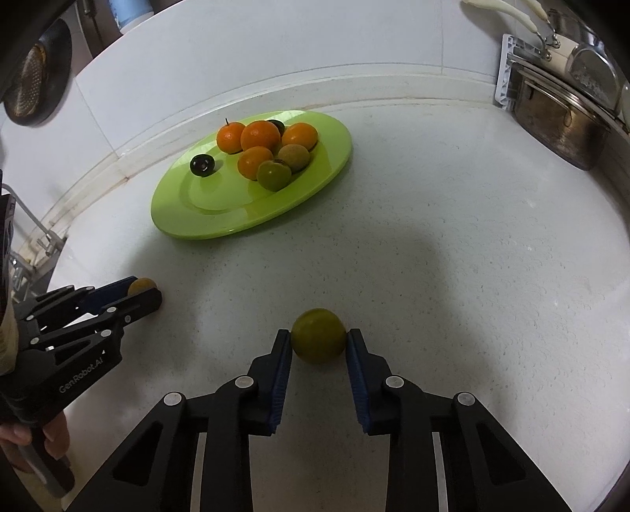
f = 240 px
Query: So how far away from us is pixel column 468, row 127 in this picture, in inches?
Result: 9.4 inches.
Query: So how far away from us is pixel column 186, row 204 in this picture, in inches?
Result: 8.1 inches.
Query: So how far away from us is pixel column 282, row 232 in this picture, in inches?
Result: 6.9 inches.
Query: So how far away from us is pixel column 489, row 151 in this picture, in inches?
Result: 8.1 inches.
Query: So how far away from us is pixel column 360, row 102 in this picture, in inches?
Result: 11.6 inches.
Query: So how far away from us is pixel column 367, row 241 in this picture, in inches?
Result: 6.3 inches.
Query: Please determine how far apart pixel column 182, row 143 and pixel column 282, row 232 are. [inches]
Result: 11.2 inches.
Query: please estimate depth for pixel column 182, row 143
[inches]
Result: 11.8 inches.
